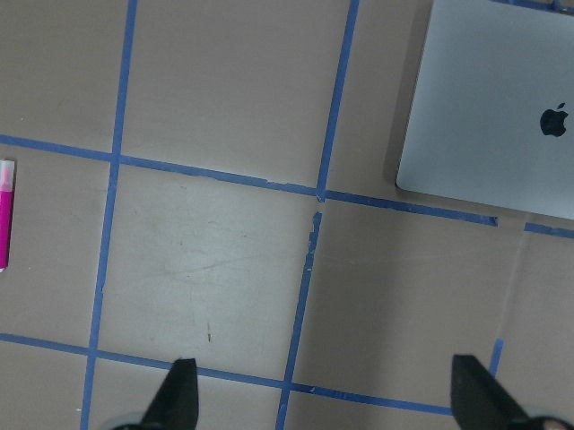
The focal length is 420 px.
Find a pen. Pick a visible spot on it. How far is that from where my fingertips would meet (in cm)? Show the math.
Where the fingertips would meet: at (321, 365), depth ≈ 16.0 cm
Pen: at (4, 216), depth ≈ 48.5 cm
Ahead = object depth − fingertip depth = 48.5 − 16.0 = 32.5 cm
Right of the fingertips ≈ -34.5 cm
Down from the fingertips ≈ -5.8 cm
Total distance = √(ahead² + right² + down²) = √(32.5² + (-34.5)² + (-5.8)²) = 47.8 cm
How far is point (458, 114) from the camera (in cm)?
45.6
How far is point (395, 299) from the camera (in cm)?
49.2
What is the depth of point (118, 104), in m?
0.472
